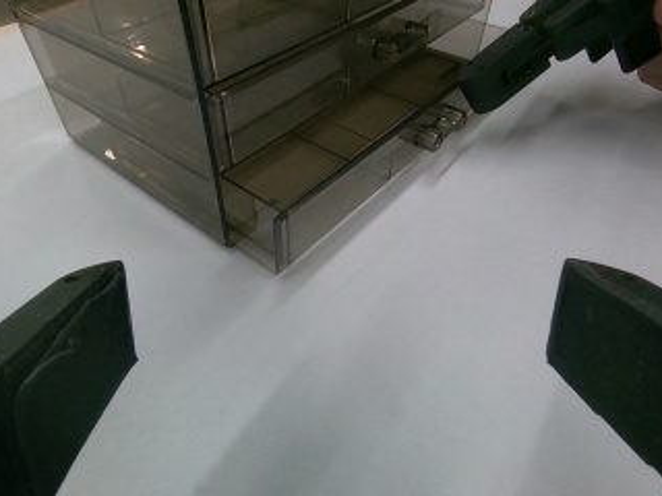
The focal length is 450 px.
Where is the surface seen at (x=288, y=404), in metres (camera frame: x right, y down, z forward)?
(-0.014, 0.053, 0.150)

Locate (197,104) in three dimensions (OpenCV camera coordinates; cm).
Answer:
(-4.5, -4.8, 14.6)

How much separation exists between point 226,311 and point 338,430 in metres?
0.06

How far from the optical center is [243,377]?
0.510 ft

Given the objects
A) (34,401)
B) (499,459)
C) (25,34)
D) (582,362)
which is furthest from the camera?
(25,34)

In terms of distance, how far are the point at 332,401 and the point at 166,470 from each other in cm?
5.6

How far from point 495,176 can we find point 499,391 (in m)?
0.12

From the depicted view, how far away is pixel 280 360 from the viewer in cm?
16.1

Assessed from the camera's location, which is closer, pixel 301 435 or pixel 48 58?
pixel 301 435

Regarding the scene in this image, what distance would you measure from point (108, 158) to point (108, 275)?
16.2 centimetres

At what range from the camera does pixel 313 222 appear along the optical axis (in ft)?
0.65

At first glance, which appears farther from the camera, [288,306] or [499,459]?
[288,306]

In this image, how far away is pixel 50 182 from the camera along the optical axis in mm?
215

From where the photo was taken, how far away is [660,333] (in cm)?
7.0

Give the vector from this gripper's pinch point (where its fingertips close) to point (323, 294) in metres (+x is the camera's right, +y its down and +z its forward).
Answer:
(-0.003, 0.011, 0.068)

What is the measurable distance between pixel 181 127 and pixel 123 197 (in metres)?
0.07

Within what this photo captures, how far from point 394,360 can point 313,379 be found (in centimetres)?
3.0

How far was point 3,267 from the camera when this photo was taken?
0.18 m

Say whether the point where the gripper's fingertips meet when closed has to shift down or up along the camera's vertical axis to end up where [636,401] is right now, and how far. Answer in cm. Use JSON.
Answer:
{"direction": "down", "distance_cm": 1.7}

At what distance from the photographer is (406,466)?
5.52 inches

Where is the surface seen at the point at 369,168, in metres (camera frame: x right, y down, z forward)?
(0.018, -0.039, 0.225)

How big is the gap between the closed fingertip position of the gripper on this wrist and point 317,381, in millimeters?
58

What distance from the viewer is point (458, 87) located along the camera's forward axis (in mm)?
243

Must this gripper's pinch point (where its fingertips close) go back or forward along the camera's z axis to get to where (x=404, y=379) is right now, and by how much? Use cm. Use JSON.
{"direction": "forward", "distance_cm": 4.6}

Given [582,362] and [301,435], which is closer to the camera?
[582,362]

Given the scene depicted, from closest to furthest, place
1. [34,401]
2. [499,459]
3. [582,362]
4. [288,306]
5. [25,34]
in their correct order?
[34,401] < [582,362] < [499,459] < [288,306] < [25,34]

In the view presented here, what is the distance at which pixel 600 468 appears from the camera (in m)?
0.14
